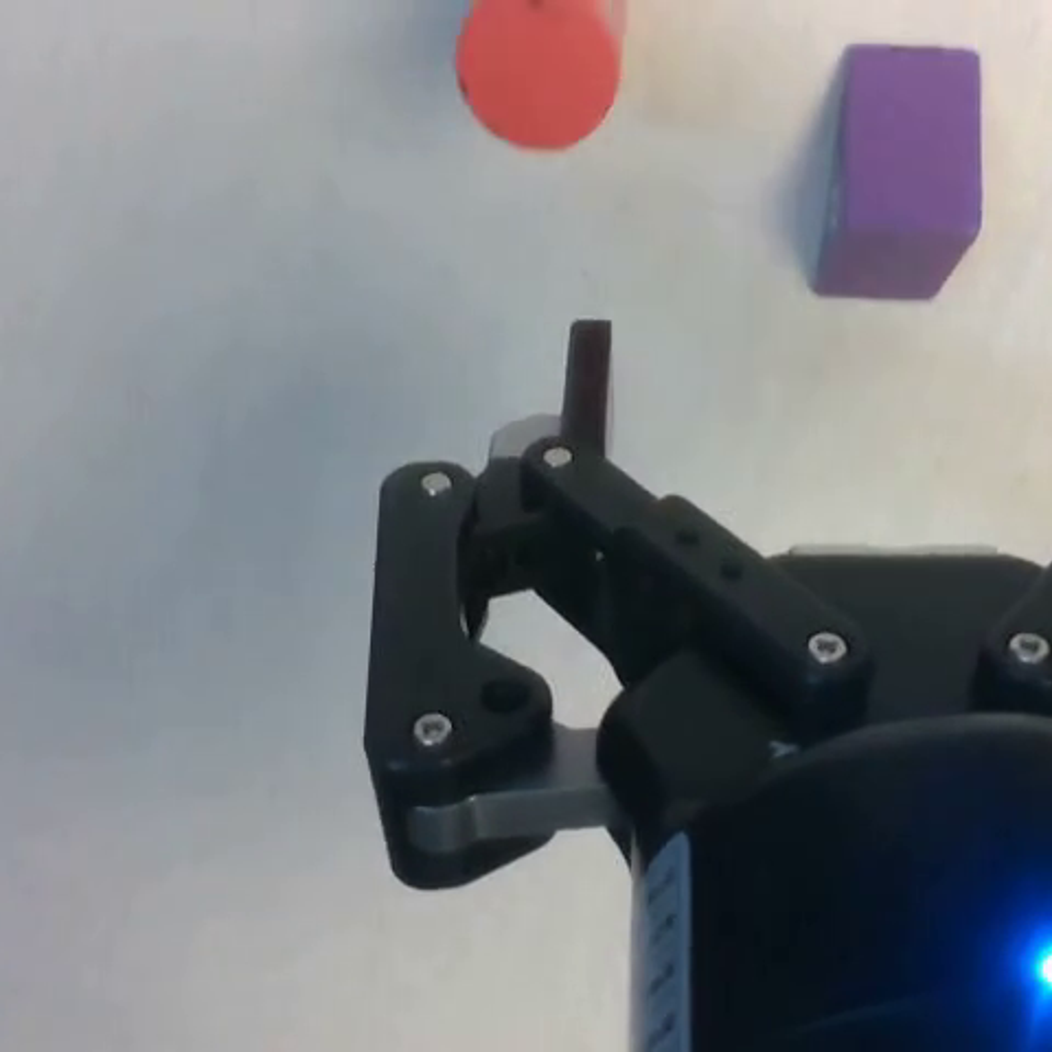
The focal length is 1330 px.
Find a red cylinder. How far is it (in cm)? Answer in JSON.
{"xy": [542, 64], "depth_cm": 23.1}
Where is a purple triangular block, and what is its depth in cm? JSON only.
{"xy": [897, 172], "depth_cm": 28.0}
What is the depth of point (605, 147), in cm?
30.1
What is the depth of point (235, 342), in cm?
32.9
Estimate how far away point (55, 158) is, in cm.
30.3
